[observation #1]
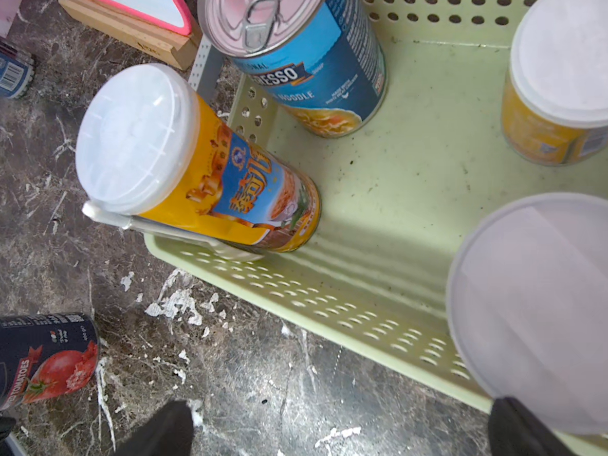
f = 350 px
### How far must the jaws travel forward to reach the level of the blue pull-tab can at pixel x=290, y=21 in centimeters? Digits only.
13.8

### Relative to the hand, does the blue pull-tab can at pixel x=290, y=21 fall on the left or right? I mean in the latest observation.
left

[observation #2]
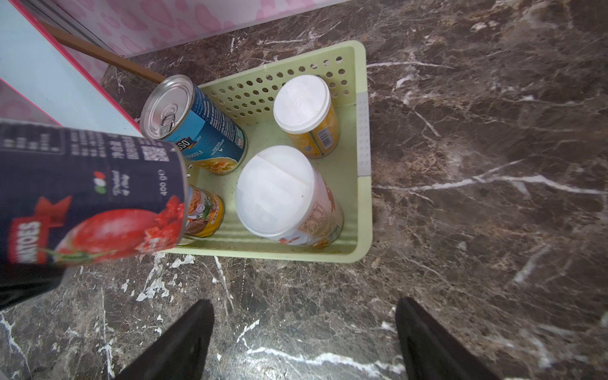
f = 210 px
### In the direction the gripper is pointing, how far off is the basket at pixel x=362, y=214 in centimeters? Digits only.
8.0

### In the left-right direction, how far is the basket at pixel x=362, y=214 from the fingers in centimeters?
4.7 right

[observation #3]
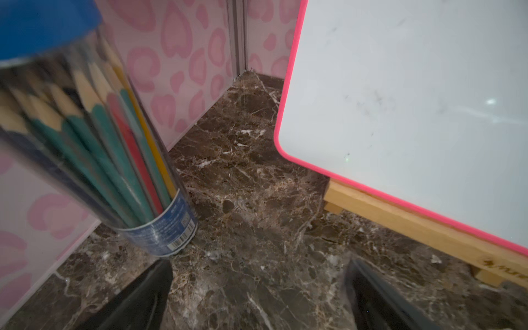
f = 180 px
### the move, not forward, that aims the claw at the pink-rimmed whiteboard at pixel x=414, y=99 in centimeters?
12.3 right / 6.5 up

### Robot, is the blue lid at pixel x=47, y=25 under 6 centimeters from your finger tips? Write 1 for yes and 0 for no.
0

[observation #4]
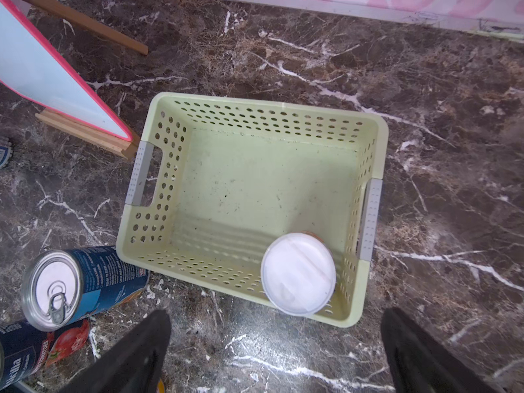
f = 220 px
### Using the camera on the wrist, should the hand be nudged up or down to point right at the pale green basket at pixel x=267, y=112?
up

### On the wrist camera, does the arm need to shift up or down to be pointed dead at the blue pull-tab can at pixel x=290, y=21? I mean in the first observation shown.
up

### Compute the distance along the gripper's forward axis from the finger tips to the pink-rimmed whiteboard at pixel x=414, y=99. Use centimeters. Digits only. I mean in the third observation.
8.9

